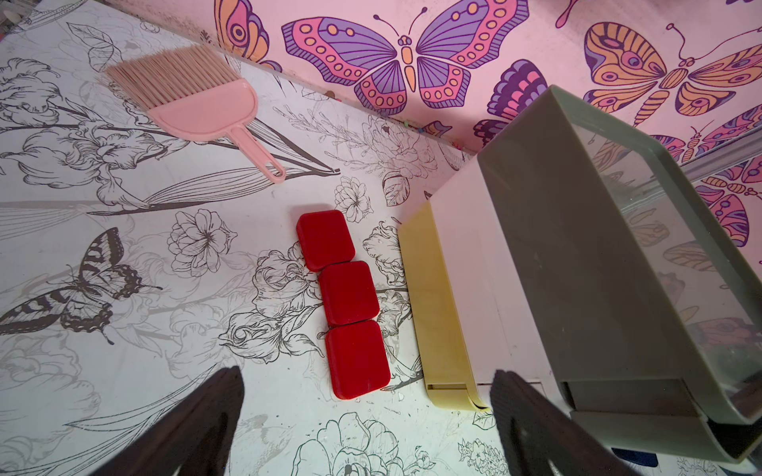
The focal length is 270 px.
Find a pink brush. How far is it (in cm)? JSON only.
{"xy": [194, 96], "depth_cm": 30.1}
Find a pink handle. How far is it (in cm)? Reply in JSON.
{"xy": [239, 134], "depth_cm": 31.1}
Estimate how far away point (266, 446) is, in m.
0.212
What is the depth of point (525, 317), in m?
0.188
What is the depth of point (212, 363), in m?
0.219
